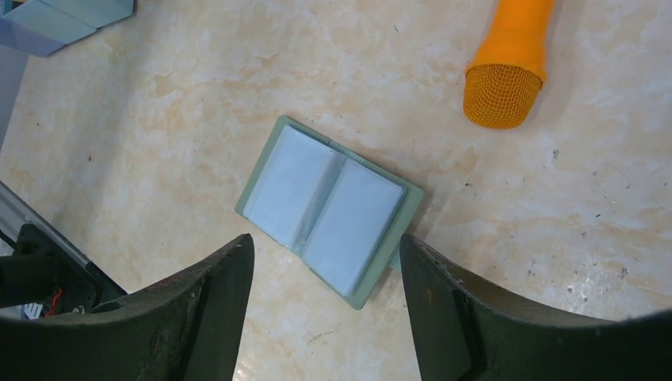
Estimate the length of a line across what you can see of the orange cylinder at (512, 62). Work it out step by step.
True span ≈ 4.1 cm
Edges: (474, 59), (543, 66)
Span in the image = √((543 - 474)² + (66 - 59)²) = 69 px
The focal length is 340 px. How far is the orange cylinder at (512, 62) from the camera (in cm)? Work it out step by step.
Depth = focal length · true span / span in the image = 340 · 4.1 / 69 = 20.2 cm
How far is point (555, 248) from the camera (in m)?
0.228
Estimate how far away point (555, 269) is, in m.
0.227
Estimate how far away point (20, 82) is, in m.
0.546
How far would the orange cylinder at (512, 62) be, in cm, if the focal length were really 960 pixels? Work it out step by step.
Depth = focal length · true span / span in the image = 960 · 4.1 / 69 = 57.0 cm
